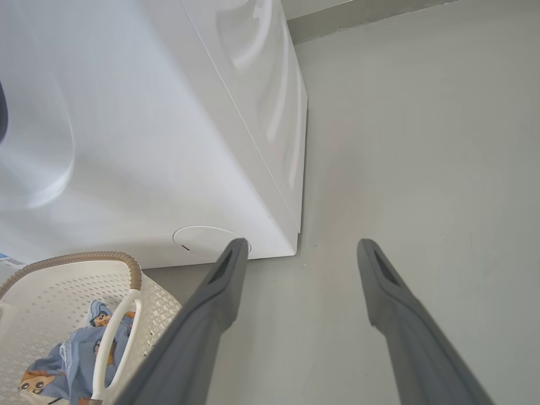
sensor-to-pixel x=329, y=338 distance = 34 centimeters
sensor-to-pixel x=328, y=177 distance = 48 centimeters
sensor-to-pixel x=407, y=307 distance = 7 centimeters
